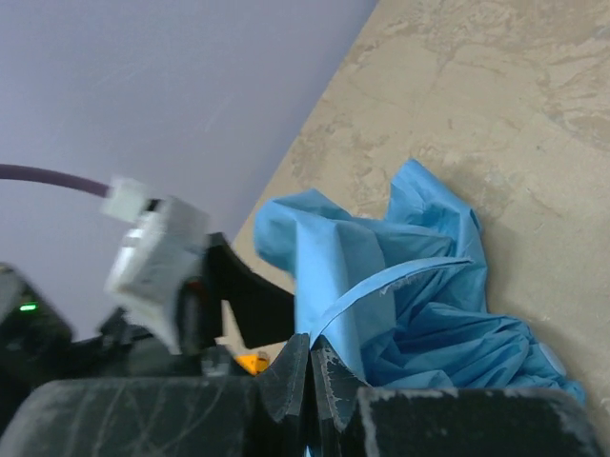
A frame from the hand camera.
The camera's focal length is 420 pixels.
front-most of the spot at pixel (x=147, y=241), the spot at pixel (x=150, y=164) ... spot at pixel (x=147, y=241)
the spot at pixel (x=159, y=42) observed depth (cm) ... 55.4
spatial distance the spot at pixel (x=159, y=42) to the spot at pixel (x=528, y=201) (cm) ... 49.1
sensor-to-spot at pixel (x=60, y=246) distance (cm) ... 60.1
